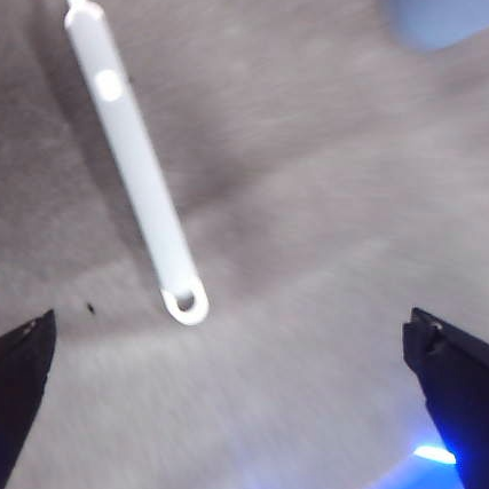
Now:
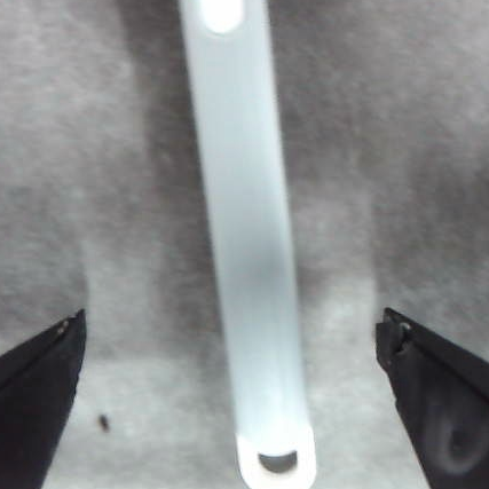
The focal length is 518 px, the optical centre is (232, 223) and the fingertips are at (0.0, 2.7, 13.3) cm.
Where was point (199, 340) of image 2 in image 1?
[133, 249]
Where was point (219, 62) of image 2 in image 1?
[113, 114]
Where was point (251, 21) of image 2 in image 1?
[124, 95]
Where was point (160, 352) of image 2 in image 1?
[112, 261]
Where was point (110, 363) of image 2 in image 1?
[87, 273]
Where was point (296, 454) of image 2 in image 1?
[195, 295]
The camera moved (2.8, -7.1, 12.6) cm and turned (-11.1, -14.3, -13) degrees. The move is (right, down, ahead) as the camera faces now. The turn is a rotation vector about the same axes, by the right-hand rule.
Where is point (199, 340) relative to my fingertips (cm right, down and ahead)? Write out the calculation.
In image 1: (133, 249)
Lens distortion: small
With the camera's turn undone = (133, 249) rotated by (11.1, 14.3, 13) degrees = (271, 141)
Shift in y = 141 − 340 = -199 px
Pixels from centre = 141 − 223 = -82 px
Depth = (focal length × move down − pixels from centre × move ahead) / shift = (518 × (-7.1) − (-82) × 12.6) / (-199) = (-3677.8 − (-1033.2)) / (-199) = -2644.6 / (-199) = 13.3 cm
Right of the camera = (x − centre x) × depth / focal length = (199 − 232) × 13.3 / 518 = -0.8 cm
Down from the camera = (y − centre y) × depth / focal length = (340 − 223) × 13.3 / 518 = 3.0 cm
Offset = (right, down, depth) − fingertips = (-0.8, 3.0, 13.3) − (0.0, 2.7, 13.3) = (-0.8, 0.3, 0.0) cm
Would the fingertips close on that exact spot? yes
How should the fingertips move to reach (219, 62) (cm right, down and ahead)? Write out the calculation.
In image 1: (113, 114)
Lens distortion: small
With the camera's turn undone = (113, 114) rotated by (11.1, 14.3, 13) degrees = (281, -4)
Shift in y = -4 − 62 = -66 px
Pixels from centre = -4 − 223 = -227 px
Depth = (focal length × move down − pixels from centre × move ahead) / shift = (518 × (-7.1) − (-227) × 12.6) / (-66) = (-3677.8 − (-2860.2)) / (-66) = -817.6 / (-66) = 12.4 cm
Right of the camera = (x − centre x) × depth / focal length = (219 − 232) × 12.4 / 518 = -0.3 cm
Down from the camera = (y − centre y) × depth / focal length = (62 − 223) × 12.4 / 518 = -3.9 cm
Offset = (right, down, depth) − fingertips = (-0.3, -3.9, 12.4) − (0.0, 2.7, 13.3) = (-0.3, -6.6, -0.9) cm
Would the fingertips close on that exact spot? no
